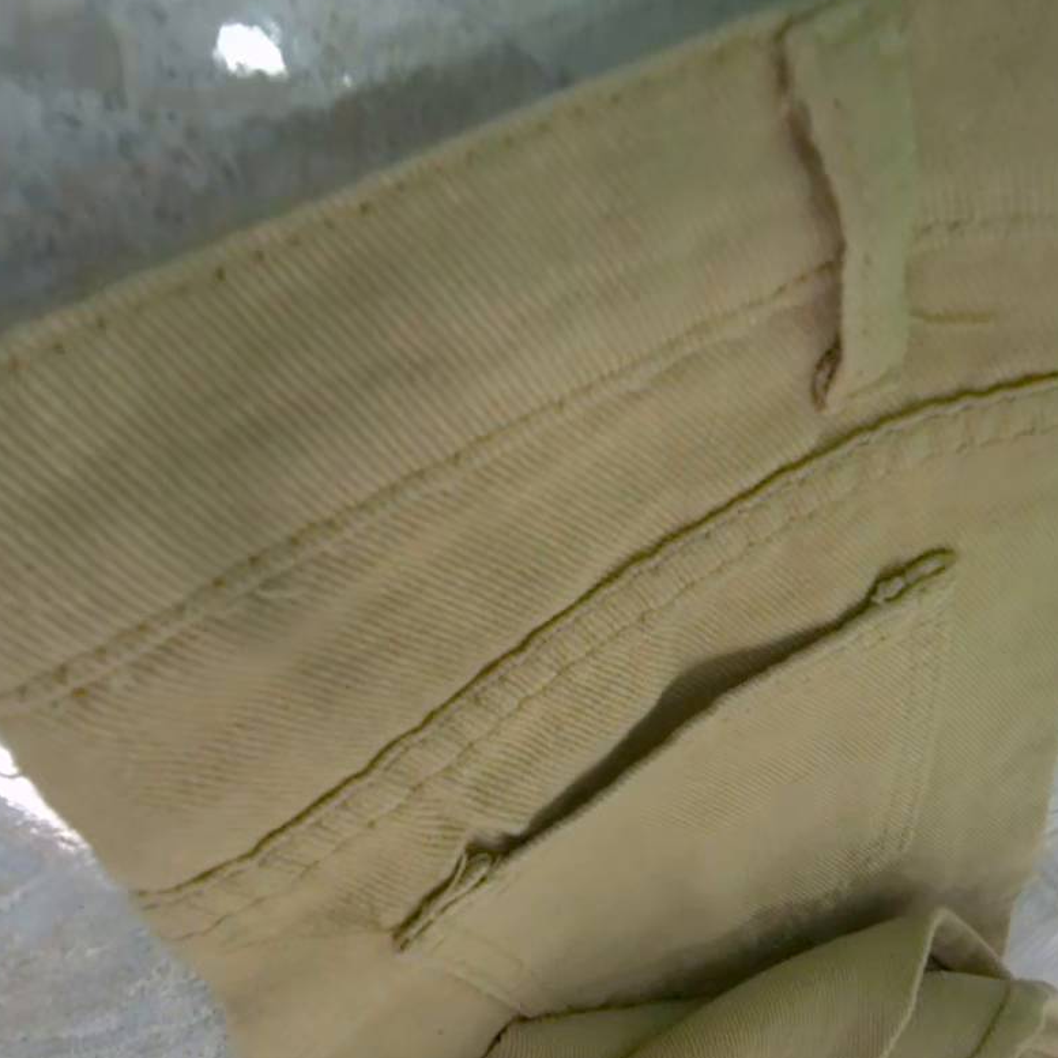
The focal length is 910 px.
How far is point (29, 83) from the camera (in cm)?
9.1
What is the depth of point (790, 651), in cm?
16.5
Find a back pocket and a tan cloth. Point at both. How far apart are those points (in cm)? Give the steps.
Back pocket: at (719, 851), depth ≈ 19.2 cm
Tan cloth: at (492, 568), depth ≈ 12.4 cm
Difference across the image ≈ 6.7 cm
Depth difference = 19.2 - 12.4 = 6.8 cm
Total distance = √(difference across the image² + depth difference²) = √(6.7² + 6.8²) = 9.5 cm
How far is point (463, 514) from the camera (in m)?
0.12
